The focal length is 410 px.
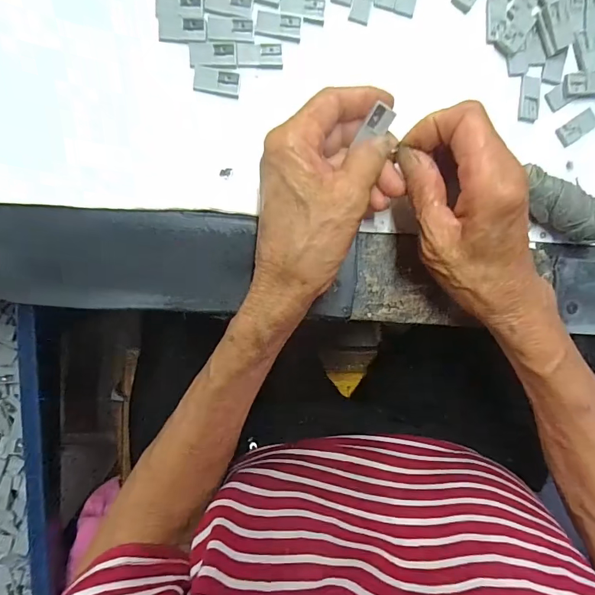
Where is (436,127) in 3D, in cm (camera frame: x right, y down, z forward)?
(7.2, -8.8, 21.5)

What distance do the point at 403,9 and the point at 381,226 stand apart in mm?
138

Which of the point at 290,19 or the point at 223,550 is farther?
the point at 290,19

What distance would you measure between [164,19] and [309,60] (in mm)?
87

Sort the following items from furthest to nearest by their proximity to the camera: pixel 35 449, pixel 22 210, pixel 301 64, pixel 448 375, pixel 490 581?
pixel 448 375 > pixel 35 449 > pixel 301 64 > pixel 22 210 > pixel 490 581

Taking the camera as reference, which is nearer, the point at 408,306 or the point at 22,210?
the point at 22,210

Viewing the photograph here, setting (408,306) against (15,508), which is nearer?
(408,306)

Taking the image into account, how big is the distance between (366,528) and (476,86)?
0.281 meters

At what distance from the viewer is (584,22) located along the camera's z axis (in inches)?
10.81

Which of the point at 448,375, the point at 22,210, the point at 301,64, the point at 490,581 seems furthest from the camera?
the point at 448,375

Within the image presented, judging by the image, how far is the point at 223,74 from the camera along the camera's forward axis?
24.8 cm

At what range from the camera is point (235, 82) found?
9.84 inches

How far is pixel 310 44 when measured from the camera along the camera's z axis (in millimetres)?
256

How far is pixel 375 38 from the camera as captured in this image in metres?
0.263

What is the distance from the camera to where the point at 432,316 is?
274 millimetres

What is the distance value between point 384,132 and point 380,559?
0.736 feet

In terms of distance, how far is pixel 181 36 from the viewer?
0.244m

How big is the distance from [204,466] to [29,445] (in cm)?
21.6

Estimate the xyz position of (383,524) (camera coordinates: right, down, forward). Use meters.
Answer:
(0.049, 0.130, 0.237)

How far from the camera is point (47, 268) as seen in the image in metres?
0.235

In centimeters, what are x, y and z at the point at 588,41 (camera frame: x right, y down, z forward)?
(19.3, -16.9, 27.5)

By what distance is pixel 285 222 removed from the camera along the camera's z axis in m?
0.193

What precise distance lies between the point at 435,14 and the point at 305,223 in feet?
0.610
